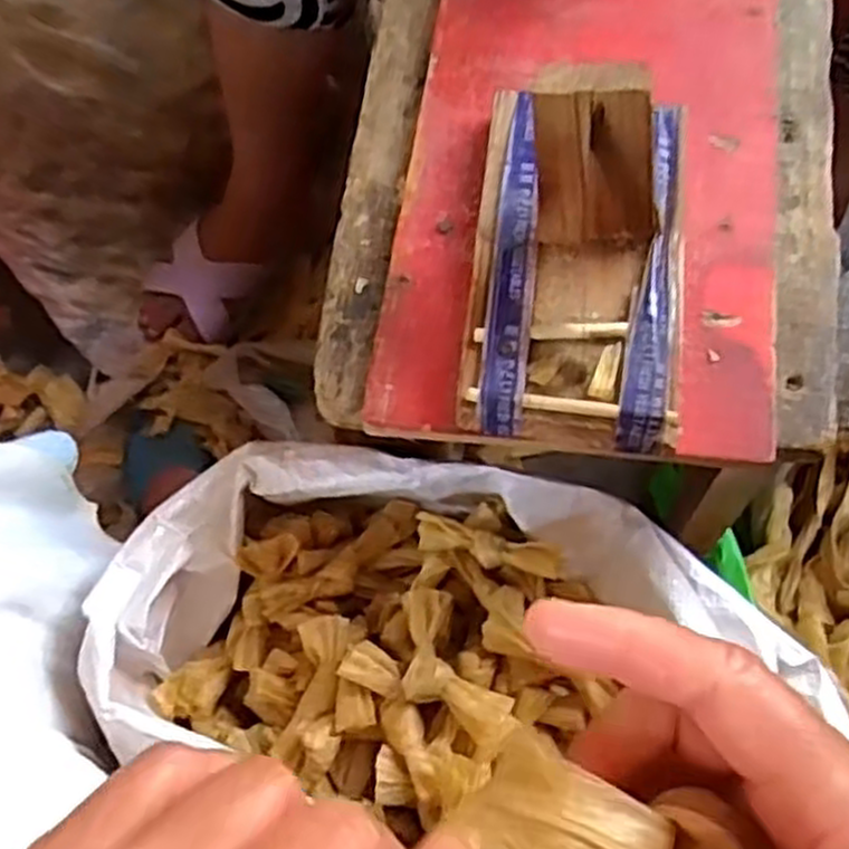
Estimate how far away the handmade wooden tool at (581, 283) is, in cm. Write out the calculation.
Opposite edges: (586, 65), (571, 449)
Actual size parallel to the image plane ≈ 14.7 cm
Apparent size = √((586 − 571)² + (449 − 65)²) = 384 px
Focal length ≈ 870 px
Depth = focal length × actual size ÷ apparent size = 870 × 14.7 ÷ 384 = 33.3 cm
